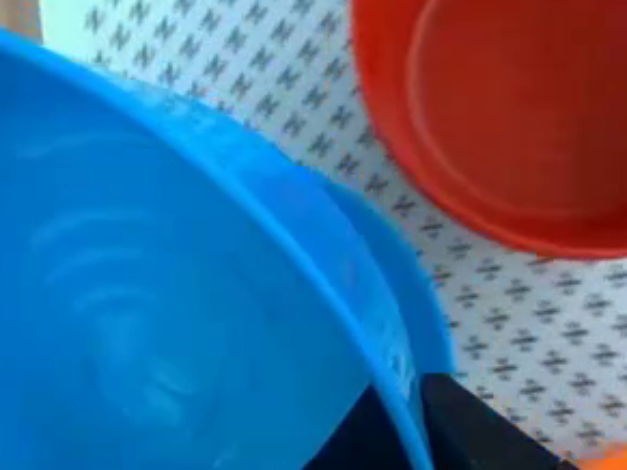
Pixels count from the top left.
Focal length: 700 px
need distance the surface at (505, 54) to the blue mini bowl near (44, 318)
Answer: 6.3 inches
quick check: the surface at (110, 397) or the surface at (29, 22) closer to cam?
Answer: The surface at (110, 397)
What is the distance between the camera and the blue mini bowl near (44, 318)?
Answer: 5.4 inches
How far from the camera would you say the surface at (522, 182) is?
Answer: 8.5 inches
